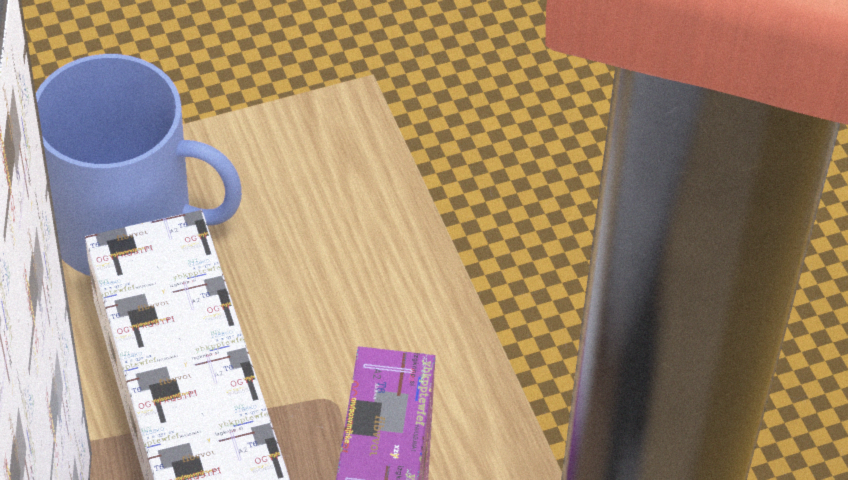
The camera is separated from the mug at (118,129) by 1.44 meters.
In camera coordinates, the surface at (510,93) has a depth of 2.74 meters.
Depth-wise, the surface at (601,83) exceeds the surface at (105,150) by 1.29 meters.
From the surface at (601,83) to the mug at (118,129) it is 1.37 meters.
